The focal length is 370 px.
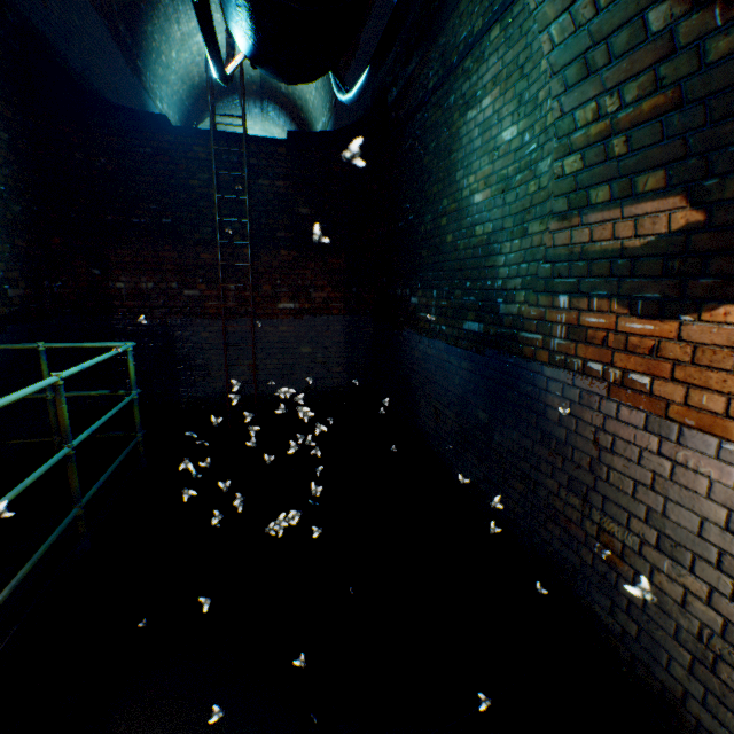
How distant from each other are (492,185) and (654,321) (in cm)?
184

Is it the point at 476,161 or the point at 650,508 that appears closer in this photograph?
the point at 650,508

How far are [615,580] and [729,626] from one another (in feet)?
1.77

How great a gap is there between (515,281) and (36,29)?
22.2 ft

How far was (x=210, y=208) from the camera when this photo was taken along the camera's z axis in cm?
554

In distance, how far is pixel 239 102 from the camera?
14.6 metres

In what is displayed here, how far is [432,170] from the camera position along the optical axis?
4.08 metres

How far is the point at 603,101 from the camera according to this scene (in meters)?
1.66

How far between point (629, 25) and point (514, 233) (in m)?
1.37

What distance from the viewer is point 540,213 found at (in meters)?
2.43

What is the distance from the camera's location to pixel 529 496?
8.85 ft

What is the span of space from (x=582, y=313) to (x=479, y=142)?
6.40 ft

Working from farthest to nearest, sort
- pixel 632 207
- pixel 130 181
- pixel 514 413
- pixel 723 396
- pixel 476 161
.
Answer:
1. pixel 130 181
2. pixel 476 161
3. pixel 514 413
4. pixel 632 207
5. pixel 723 396

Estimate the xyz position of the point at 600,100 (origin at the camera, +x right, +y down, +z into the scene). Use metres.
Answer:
(1.06, -1.21, 1.67)

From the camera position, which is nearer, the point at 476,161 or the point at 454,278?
the point at 476,161

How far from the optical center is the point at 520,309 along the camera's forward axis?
2676mm

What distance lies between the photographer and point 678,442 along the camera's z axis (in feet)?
5.48

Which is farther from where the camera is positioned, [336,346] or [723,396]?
[336,346]

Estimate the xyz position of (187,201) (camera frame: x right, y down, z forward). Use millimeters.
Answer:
(-2663, -2459, 5445)

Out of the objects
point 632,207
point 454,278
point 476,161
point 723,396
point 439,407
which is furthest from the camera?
point 439,407

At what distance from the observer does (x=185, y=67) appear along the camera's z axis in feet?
35.8

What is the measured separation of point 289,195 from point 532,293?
4585 millimetres

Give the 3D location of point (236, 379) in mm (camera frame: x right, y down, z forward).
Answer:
(-2193, 203, 6184)
